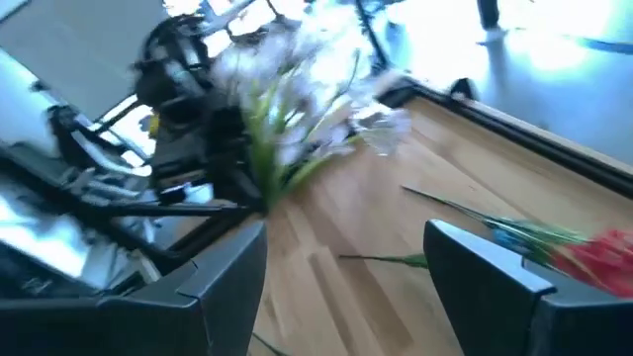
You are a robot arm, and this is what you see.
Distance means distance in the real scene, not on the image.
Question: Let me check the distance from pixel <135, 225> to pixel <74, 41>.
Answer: 109.4 inches.

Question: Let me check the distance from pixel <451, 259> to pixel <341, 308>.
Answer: 17.3 inches.

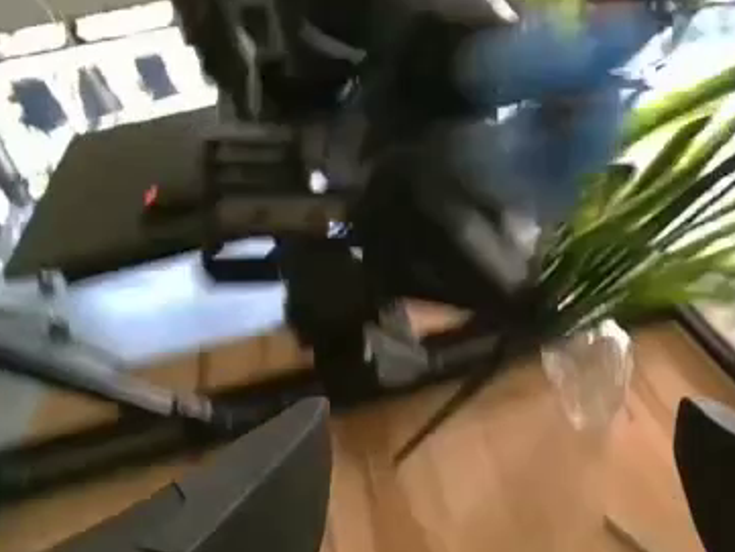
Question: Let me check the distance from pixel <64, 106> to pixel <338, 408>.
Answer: 111.9 inches.

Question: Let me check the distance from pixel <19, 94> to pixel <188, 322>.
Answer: 101.5 inches.

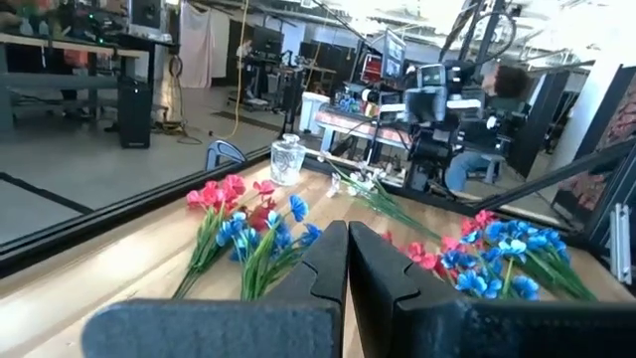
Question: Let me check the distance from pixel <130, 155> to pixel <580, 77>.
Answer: 188.5 inches.

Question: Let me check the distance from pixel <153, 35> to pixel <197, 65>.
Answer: 35.7 inches.

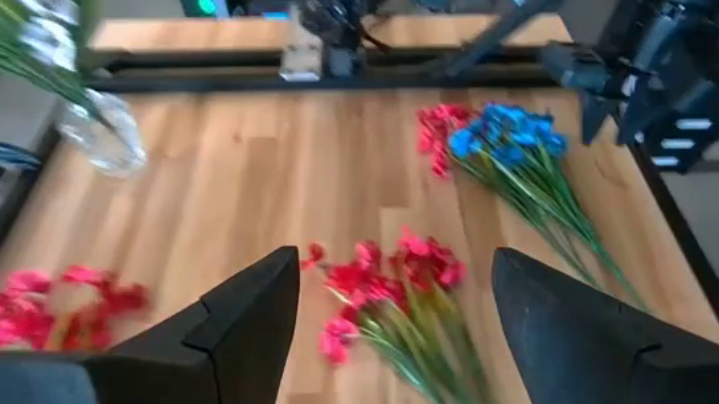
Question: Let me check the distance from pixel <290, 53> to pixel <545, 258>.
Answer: 17.4 inches.

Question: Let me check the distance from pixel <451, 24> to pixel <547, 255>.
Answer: 16.8 inches.

